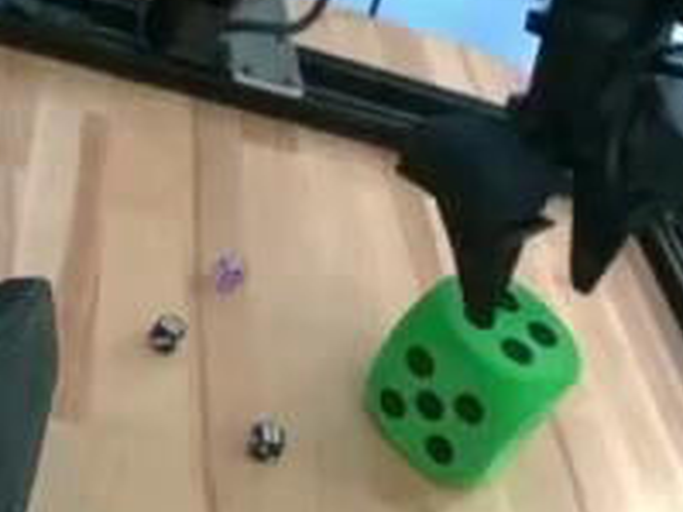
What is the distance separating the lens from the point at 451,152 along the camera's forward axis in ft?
1.543

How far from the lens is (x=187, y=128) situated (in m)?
0.711

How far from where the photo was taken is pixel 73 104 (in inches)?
26.81

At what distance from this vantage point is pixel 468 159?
0.465 metres

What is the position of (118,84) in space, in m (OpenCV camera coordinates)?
(-0.144, -0.112, 0.718)

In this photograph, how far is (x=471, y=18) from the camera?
3184 mm

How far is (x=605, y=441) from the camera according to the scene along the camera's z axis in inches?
25.98

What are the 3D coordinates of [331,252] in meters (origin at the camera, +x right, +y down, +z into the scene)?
(-0.006, -0.004, 0.683)

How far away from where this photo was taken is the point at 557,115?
1.624 ft

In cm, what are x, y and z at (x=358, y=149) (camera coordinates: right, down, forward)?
(1.2, -7.5, 77.6)

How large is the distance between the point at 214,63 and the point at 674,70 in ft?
1.151

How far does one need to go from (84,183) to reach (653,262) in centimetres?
42.4

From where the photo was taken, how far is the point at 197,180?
0.677m

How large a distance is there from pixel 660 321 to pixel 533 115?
32.0 cm

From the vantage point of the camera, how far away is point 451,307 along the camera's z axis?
0.554 m
